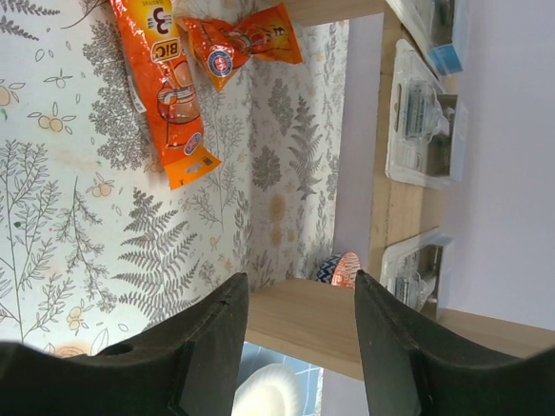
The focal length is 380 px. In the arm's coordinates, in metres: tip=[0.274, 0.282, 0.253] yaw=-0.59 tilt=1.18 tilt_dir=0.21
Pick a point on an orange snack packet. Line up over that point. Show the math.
Orange snack packet: at (223, 47)
Going straight down, the gripper lands at: (26, 234)
Error right in the image ≈ 0.167 m
Error up in the image ≈ 0.169 m
Image right, in the arm's axes = (cos(yaw), sin(yaw)) = (cos(-0.59), sin(-0.59)) = (0.831, -0.556)
Image up, in the arm's axes = (-sin(yaw), cos(yaw)) = (0.556, 0.831)
Move = error right · image right + error up · image up = 0.167 · (0.831, -0.556) + 0.169 · (0.556, 0.831) = (0.233, 0.048) m
Goal = tip + move = (0.274, 0.282) + (0.233, 0.048) = (0.507, 0.330) m
Length of the move = √(0.233² + 0.048²) = 0.238 m
Lined up before the move (within 0.02 m)? 0.238 ≥ 0.02, so no
